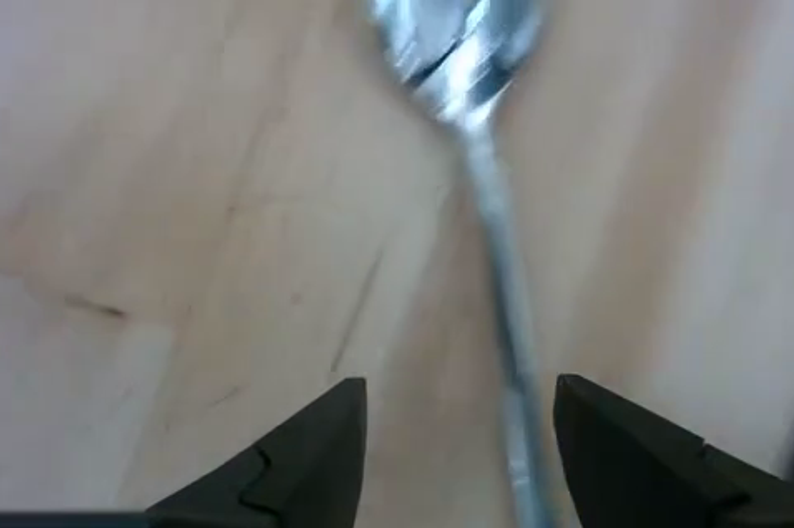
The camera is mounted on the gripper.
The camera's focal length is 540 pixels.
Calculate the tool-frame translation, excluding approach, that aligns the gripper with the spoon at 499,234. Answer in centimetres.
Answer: right: 1.0 centimetres, up: 2.6 centimetres
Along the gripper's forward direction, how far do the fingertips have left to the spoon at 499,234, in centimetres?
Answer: roughly 3.3 centimetres
